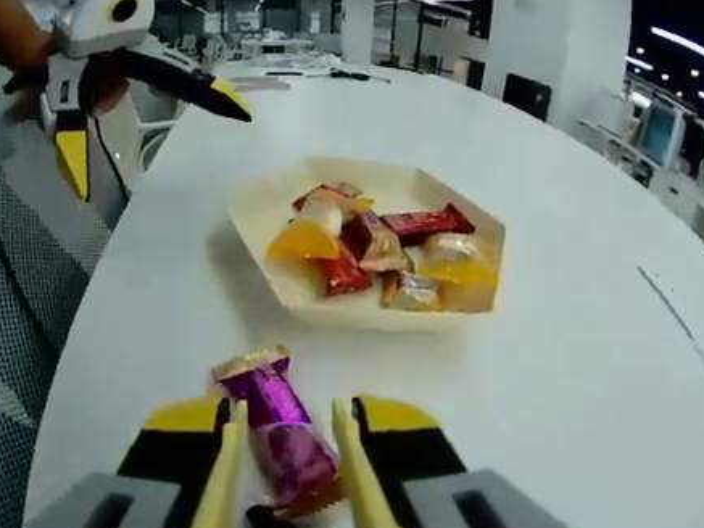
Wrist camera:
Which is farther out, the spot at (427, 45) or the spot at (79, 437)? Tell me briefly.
I think the spot at (427, 45).
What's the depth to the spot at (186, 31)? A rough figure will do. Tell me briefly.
Depth: 479cm.
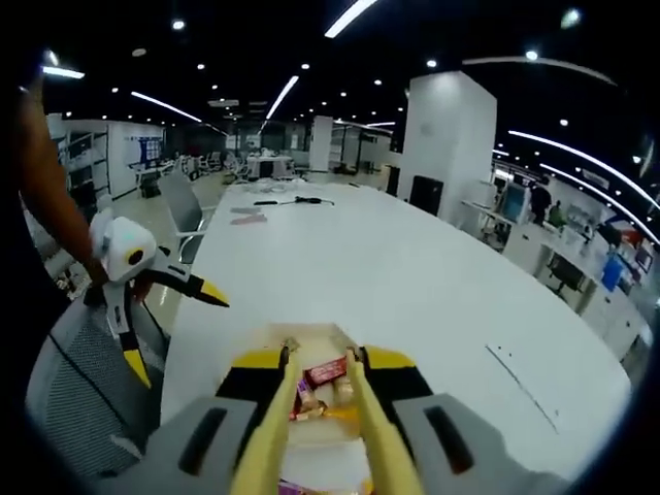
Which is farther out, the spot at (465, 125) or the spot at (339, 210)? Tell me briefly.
I think the spot at (465, 125).
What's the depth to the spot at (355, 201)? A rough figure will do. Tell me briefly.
Depth: 126cm.
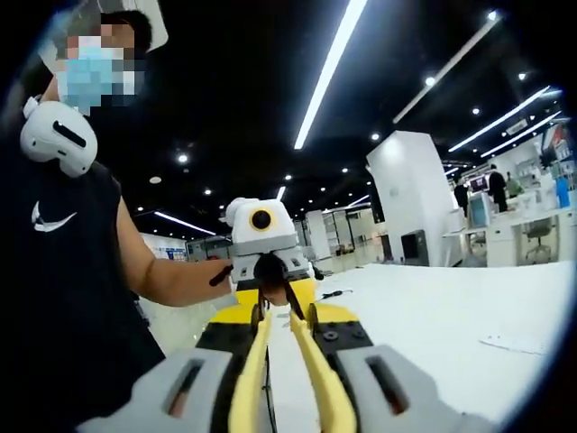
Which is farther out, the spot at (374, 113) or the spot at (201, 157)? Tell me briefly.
I think the spot at (201, 157).
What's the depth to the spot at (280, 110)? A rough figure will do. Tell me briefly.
Depth: 217cm.
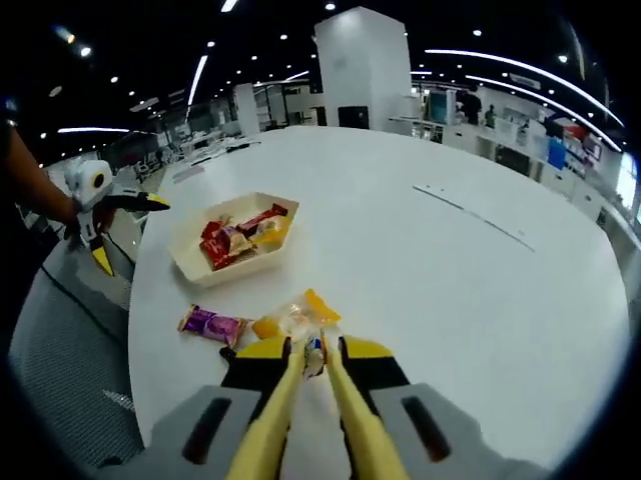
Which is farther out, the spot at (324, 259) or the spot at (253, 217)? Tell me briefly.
I think the spot at (253, 217).
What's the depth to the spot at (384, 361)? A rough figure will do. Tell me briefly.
Depth: 8cm.
